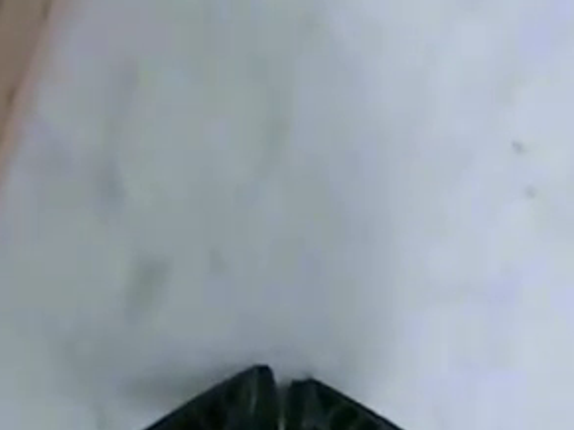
### Looking at this photo, what's the depth of the surface at x=407, y=60? No need to be exact.
103 millimetres

### Range to the surface at x=429, y=16? No need to be exact.
101 millimetres

### Taking depth into account, what's the distance between the surface at x=436, y=121 and the surface at x=296, y=73? No need to be exact.
17 millimetres

### I'd like to know the distance between the surface at x=180, y=233 and the surface at x=326, y=395. No need to be exact.
28 millimetres

### How far does the surface at x=180, y=233 lie from the point of view of this shot? No need to be exact.
110 millimetres

### Guess how far the surface at x=326, y=395 is from the lens. No need to be exact.
112 millimetres

### Distance of the surface at x=407, y=60 relative to the surface at x=429, y=16? No need to be exact.
5 millimetres

### What distance is the surface at x=436, y=121 from the camera at? No need to be exact.
105 millimetres

